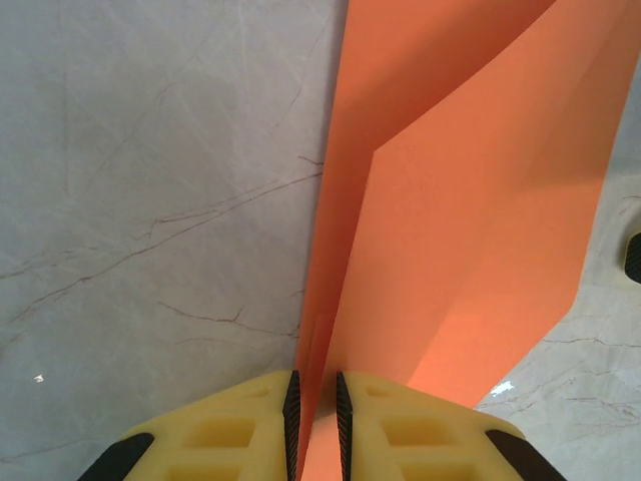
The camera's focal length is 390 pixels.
<question>Point <108, 207> — depth (millimeters)?</question>
<answer>roughly 73 mm</answer>
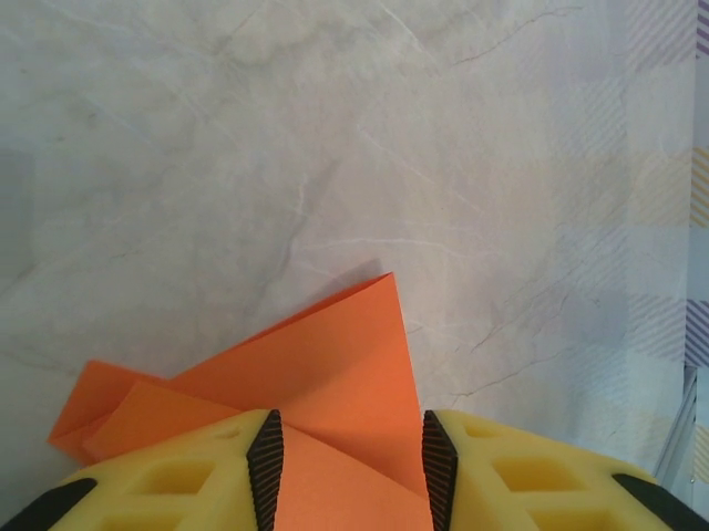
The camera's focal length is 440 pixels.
<question>Point <380, 156> — depth (millimeters)?</question>
<answer>roughly 117 mm</answer>
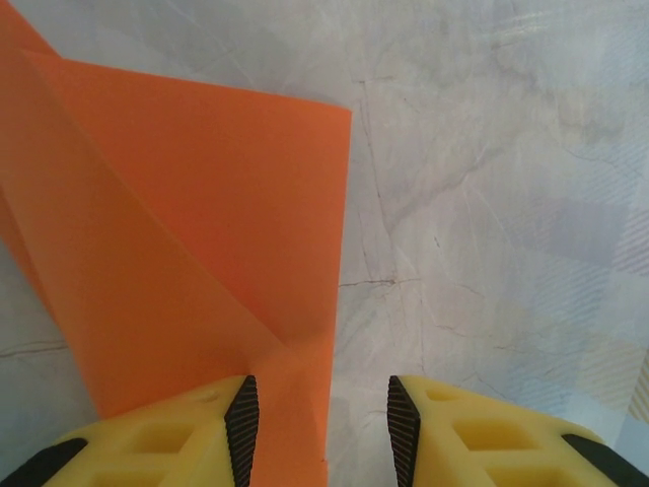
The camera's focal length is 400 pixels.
<question>Point <298, 335> — depth (millimeters)?</question>
<answer>roughly 102 mm</answer>
